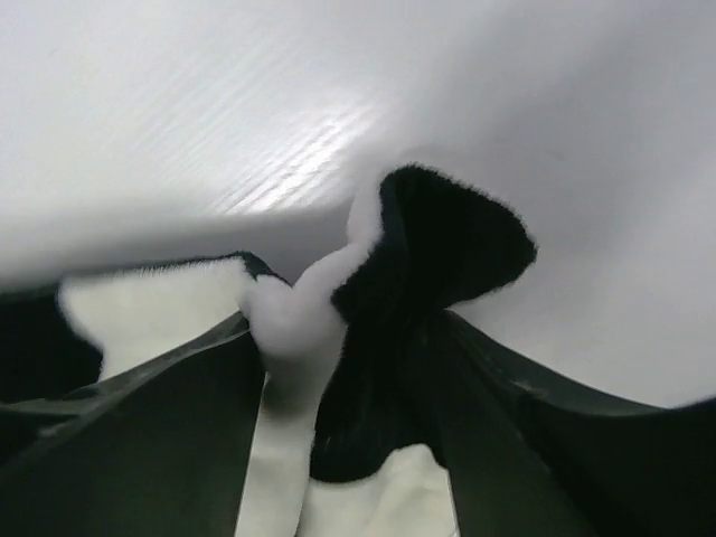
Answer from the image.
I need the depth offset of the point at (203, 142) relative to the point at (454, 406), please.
64 mm.

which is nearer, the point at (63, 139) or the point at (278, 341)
The point at (278, 341).

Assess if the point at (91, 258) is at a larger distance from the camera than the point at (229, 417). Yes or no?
Yes.

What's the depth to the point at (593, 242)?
172 mm.

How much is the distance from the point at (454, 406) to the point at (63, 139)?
197 mm.

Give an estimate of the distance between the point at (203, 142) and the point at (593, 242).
163 mm.

